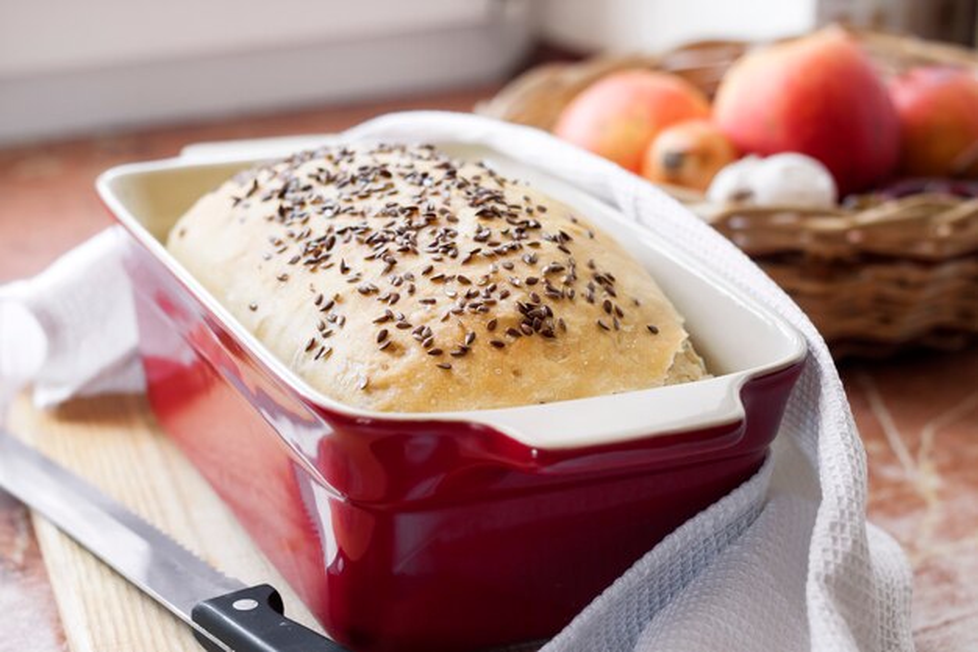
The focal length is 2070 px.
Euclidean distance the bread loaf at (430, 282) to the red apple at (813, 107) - 31.0 cm
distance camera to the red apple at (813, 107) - 95.9 cm
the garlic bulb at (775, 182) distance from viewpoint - 90.2 cm
